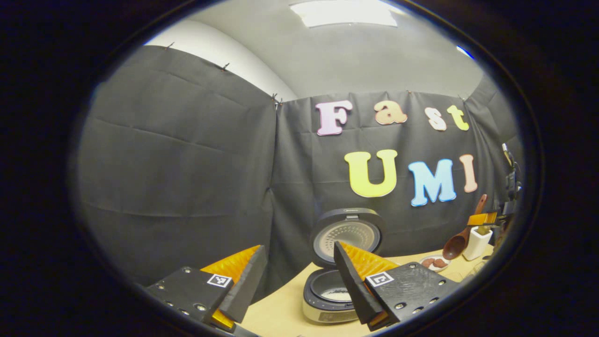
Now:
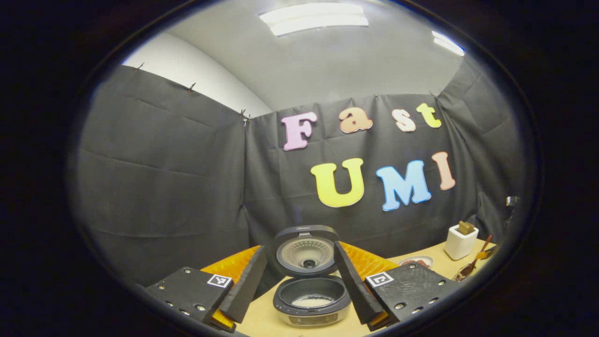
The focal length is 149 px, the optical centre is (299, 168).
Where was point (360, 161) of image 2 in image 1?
[394, 153]
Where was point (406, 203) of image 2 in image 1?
[433, 200]
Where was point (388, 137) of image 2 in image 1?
[421, 133]
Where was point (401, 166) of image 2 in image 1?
[432, 163]
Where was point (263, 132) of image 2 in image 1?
[296, 116]
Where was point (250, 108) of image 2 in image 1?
[281, 93]
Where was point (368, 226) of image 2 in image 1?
[395, 219]
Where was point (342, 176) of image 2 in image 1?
[376, 166]
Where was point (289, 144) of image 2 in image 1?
[323, 130]
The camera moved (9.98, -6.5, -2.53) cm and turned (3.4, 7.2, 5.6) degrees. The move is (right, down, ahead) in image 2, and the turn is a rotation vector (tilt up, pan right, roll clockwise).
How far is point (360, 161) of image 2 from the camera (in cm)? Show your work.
In image 1: (394, 153)
Lens distortion: too large to triangulate
Estimated depth ≈ 95.5 cm
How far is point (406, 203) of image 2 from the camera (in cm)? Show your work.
In image 1: (433, 200)
Lens distortion: too large to triangulate
Estimated depth ≈ 77.0 cm
